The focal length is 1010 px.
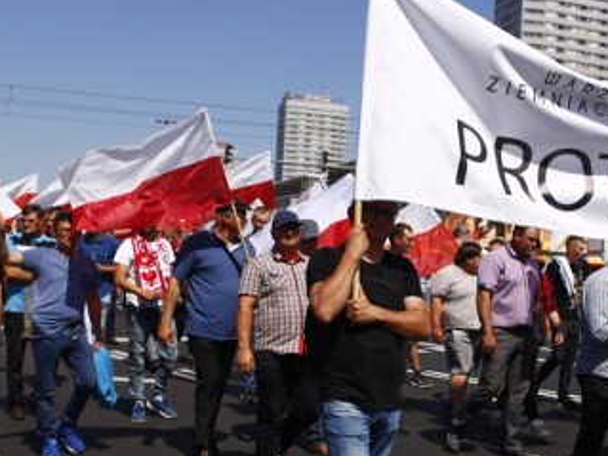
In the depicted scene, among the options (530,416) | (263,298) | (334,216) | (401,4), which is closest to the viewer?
(401,4)

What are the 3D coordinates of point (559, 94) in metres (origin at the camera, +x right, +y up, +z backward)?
(1.23, 0.64, -4.81)

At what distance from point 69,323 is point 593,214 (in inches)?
169

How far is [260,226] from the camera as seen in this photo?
40.4 feet

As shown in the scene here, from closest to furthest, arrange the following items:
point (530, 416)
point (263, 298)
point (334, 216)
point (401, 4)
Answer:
point (401, 4) < point (263, 298) < point (530, 416) < point (334, 216)

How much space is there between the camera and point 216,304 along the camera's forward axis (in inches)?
286

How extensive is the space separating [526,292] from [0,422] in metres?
4.64

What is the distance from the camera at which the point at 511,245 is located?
8457 millimetres

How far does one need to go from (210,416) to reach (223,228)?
55.2 inches

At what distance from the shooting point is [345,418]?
4205mm

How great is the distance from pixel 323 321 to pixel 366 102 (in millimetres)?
1041

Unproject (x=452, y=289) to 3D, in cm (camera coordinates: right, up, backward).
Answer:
(138, -57, -927)

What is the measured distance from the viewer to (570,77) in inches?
188

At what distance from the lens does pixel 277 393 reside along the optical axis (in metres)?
6.77

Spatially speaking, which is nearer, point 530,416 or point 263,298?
point 263,298

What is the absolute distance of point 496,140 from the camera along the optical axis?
476cm

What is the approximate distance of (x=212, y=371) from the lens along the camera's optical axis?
285 inches

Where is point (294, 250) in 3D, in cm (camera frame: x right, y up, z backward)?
(-6, -16, -691)

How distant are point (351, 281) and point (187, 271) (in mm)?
3386

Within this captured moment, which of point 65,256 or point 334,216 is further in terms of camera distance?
point 334,216

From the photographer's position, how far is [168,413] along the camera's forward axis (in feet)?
31.0

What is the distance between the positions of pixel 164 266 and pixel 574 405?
15.3ft

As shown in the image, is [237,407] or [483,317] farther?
[237,407]
